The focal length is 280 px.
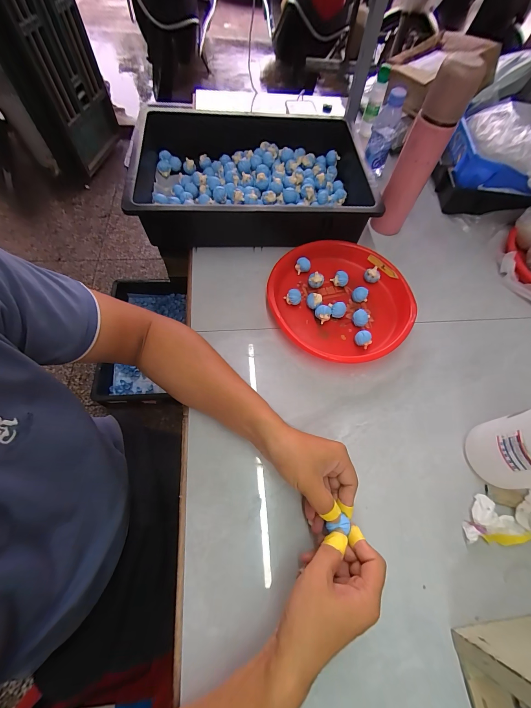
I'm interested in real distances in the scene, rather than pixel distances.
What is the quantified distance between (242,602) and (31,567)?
0.224 m

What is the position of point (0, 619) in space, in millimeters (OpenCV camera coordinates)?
(-240, 242, 241)

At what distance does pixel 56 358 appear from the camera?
0.302m

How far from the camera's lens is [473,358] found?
1.563 feet

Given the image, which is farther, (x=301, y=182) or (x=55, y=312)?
(x=301, y=182)

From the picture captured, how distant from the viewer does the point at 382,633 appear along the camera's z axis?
11.70 inches

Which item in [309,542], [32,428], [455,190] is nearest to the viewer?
[32,428]

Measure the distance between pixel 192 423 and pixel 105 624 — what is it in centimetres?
35.1

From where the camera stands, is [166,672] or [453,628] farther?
[166,672]

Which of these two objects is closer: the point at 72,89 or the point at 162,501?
the point at 162,501

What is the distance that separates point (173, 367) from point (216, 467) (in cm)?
14.9

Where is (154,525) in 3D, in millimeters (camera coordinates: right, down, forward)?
(-187, 291, 453)

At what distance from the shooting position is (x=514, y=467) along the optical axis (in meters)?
0.320

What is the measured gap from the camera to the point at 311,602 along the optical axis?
24.3 centimetres

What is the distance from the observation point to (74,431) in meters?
0.322

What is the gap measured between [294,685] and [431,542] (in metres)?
0.231

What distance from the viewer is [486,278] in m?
0.570

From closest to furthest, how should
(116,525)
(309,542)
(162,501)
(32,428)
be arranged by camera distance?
(32,428) < (309,542) < (116,525) < (162,501)

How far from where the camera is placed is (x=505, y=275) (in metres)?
0.551

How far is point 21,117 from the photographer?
1567 millimetres

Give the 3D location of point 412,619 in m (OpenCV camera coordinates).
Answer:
(0.174, 0.314, 0.304)

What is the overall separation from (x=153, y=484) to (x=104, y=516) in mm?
116

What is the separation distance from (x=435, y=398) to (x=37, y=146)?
7.726 feet
